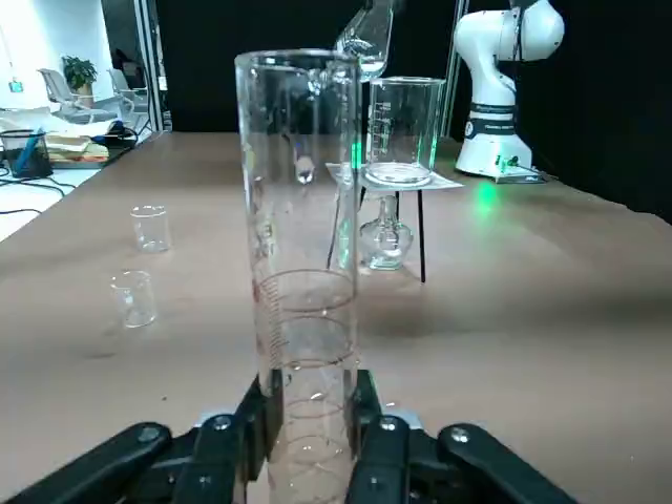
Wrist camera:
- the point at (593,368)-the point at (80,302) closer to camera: The point at (593,368)
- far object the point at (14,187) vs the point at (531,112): The point at (531,112)
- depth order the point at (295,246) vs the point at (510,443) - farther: The point at (510,443)
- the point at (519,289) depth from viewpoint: 53.5 cm
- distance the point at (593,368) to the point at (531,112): 101.4 cm
